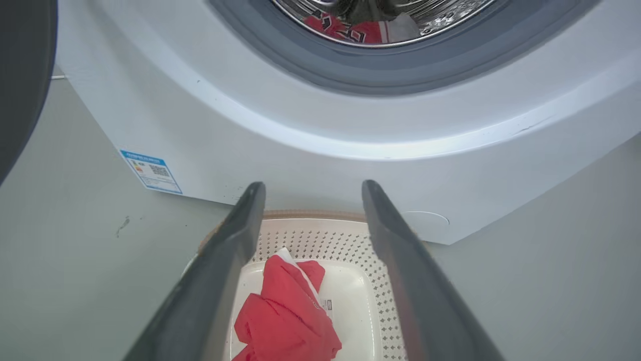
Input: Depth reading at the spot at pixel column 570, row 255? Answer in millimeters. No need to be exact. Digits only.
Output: 566
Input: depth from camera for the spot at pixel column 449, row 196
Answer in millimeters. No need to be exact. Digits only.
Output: 354
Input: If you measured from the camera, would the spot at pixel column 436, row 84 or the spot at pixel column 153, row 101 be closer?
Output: spot at pixel column 436, row 84
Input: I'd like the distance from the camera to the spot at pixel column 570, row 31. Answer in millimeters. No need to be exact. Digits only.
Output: 186
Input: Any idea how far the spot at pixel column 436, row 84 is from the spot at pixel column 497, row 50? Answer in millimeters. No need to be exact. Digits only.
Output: 54
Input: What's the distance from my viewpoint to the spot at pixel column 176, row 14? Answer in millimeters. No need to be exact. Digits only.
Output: 218
